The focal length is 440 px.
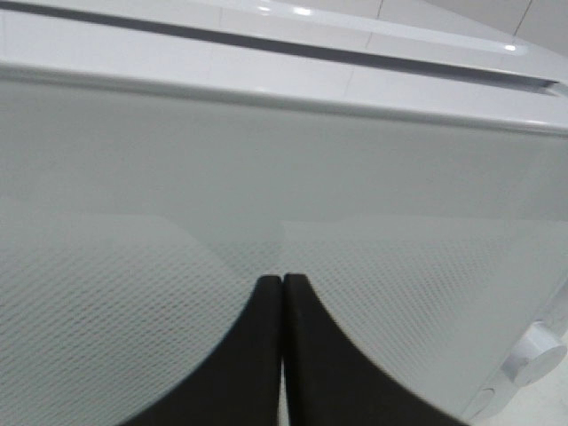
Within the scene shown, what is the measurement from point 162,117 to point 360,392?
0.082 meters

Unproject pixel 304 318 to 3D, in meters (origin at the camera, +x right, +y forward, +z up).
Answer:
(0.005, 0.092, -0.026)

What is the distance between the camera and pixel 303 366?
0.075m

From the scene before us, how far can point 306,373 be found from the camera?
73 mm

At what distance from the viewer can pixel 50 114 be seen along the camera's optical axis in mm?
109

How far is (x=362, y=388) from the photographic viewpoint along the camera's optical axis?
68 mm

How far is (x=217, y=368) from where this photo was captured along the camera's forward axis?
0.244 feet

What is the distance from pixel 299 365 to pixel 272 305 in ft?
0.072

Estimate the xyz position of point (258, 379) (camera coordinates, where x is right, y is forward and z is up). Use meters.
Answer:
(-0.004, 0.070, -0.030)

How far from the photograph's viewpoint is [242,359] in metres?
0.077

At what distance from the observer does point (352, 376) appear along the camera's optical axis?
2.81 inches

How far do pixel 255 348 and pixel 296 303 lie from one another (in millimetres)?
19

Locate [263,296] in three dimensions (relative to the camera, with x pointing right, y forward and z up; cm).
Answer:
(-0.4, 10.2, -2.4)

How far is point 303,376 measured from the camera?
0.072 meters

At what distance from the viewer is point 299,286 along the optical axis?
108 mm
